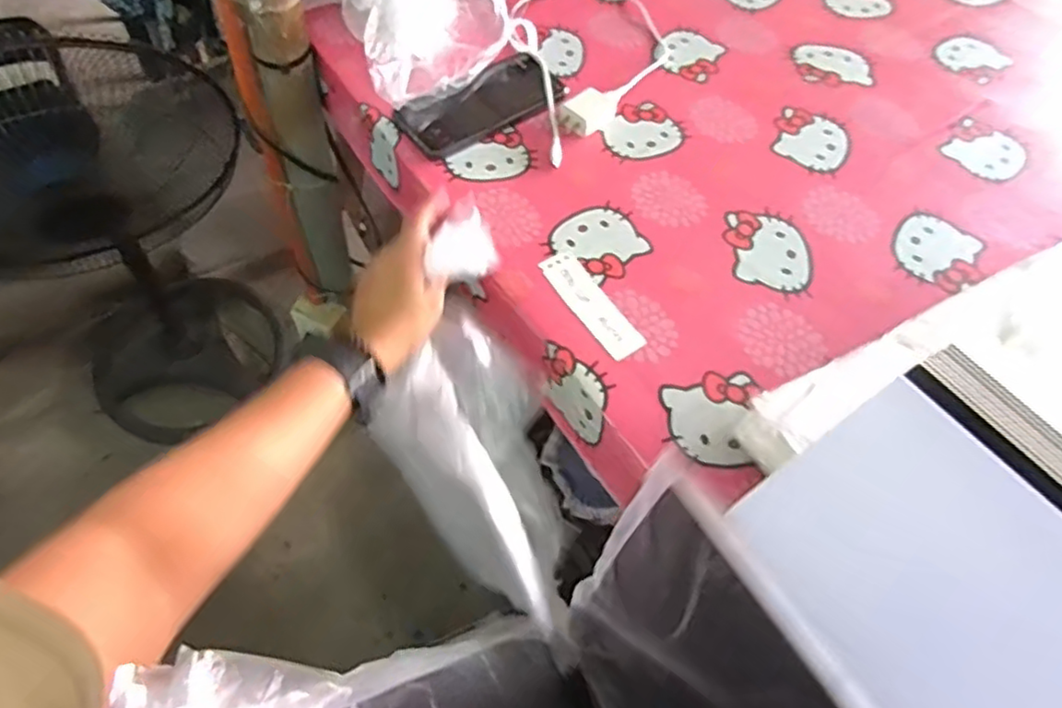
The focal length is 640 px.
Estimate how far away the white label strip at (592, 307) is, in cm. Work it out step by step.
Endpoints: (549, 257), (633, 354)
Physical size ≈ 10.3 cm
Size in pixels = √((633 − 549)² + (354 − 257)²) = 128 px
Distance = focal length × physical size ÷ size in pixels = 640 × 10.3 ÷ 128 = 51.5 cm
